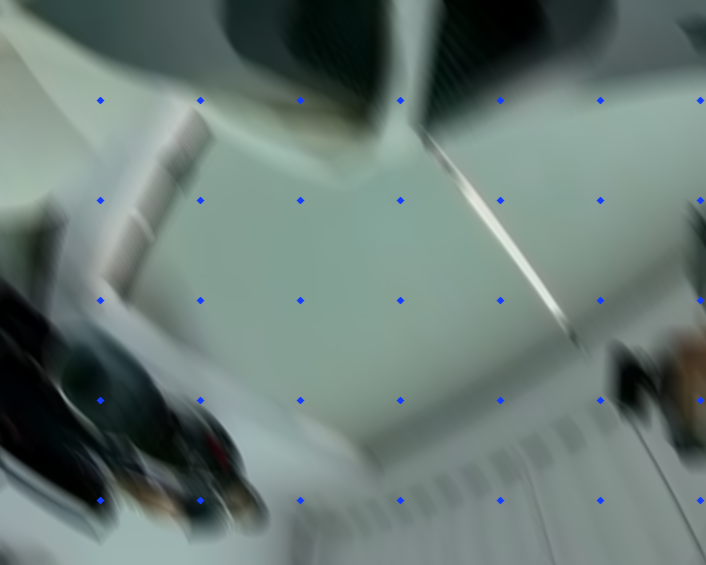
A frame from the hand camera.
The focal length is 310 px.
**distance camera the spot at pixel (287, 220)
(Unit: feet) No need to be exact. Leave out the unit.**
5

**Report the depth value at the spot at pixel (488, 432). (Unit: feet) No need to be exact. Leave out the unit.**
6

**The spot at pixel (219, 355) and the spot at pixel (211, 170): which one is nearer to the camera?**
spot at pixel (211, 170)

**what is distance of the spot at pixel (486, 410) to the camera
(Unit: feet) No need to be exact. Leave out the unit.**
7

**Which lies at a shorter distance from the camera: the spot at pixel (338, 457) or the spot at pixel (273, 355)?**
spot at pixel (273, 355)

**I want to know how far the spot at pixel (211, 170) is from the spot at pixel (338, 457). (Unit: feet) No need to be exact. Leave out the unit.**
7

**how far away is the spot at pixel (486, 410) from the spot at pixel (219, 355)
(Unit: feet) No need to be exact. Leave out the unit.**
6

